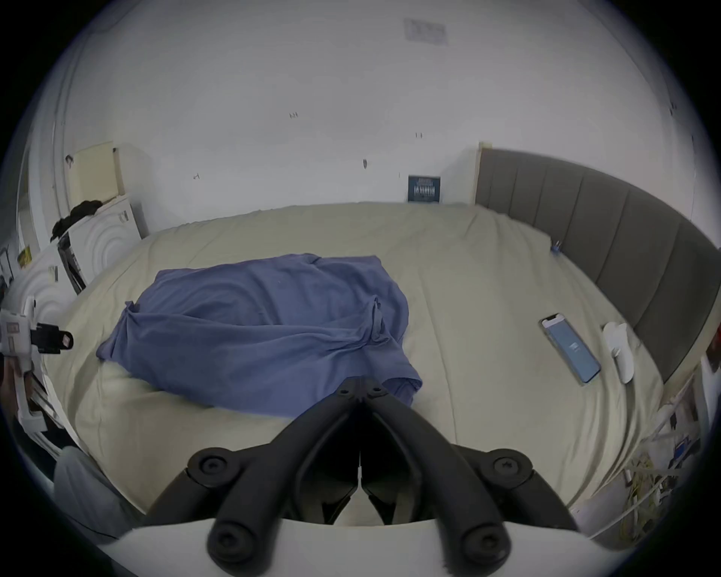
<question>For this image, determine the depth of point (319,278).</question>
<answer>approx. 370 millimetres</answer>
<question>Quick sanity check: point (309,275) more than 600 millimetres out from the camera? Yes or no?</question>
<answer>no</answer>
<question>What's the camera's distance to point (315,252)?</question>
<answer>approx. 497 millimetres</answer>
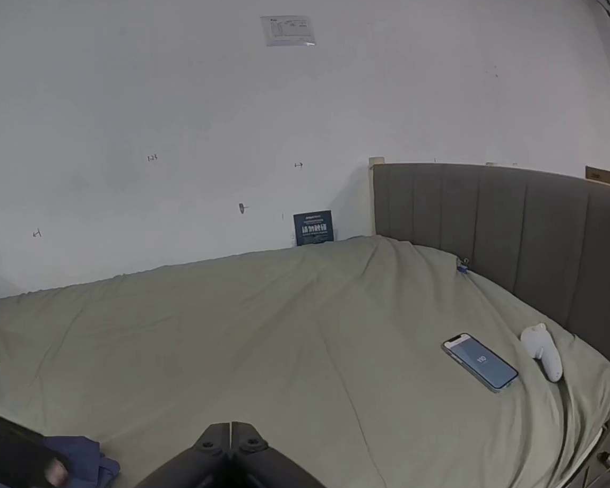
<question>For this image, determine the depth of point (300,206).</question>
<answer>approx. 1346 millimetres</answer>
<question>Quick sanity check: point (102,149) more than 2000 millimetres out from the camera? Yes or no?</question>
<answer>no</answer>
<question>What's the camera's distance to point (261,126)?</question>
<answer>approx. 1231 millimetres</answer>
